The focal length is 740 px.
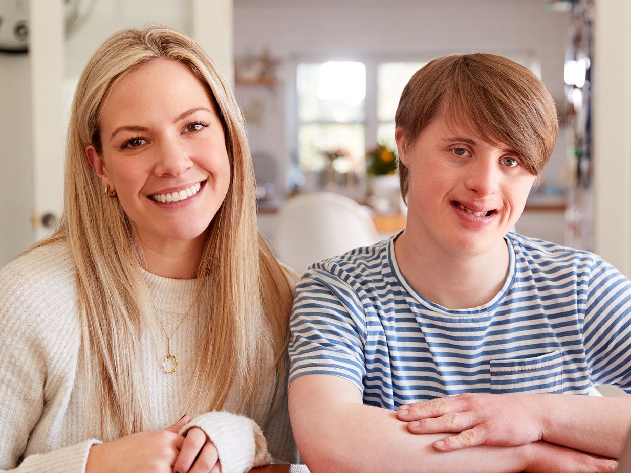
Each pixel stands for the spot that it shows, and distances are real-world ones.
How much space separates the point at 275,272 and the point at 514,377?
1.43 ft

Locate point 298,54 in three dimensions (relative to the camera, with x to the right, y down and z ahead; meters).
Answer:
(-0.17, -1.80, 7.32)

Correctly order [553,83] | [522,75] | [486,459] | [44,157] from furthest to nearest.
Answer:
1. [553,83]
2. [44,157]
3. [522,75]
4. [486,459]

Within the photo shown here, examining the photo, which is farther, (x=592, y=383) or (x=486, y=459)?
(x=592, y=383)

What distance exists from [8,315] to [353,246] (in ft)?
6.50

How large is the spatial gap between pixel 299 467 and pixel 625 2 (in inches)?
89.7

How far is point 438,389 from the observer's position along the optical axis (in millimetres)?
1102

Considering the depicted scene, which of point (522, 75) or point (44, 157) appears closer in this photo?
point (522, 75)

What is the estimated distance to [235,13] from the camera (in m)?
7.28

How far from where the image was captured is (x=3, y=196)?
2.81 m

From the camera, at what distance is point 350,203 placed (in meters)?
3.07

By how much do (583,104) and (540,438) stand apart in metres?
3.08

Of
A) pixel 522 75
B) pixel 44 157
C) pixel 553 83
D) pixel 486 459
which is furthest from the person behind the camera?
pixel 553 83

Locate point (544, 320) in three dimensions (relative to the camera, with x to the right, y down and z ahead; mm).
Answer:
(348, 127, 1104)

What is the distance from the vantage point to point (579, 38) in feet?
13.1

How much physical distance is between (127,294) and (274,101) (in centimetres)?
626

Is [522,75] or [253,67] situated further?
[253,67]

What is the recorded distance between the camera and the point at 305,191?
283 inches

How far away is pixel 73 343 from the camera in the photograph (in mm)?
1061

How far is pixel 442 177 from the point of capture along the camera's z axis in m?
1.08

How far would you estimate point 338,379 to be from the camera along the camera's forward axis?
3.33ft

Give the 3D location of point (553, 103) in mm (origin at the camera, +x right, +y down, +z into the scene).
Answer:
(362, -202, 1107)

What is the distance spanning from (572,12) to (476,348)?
12.0 feet
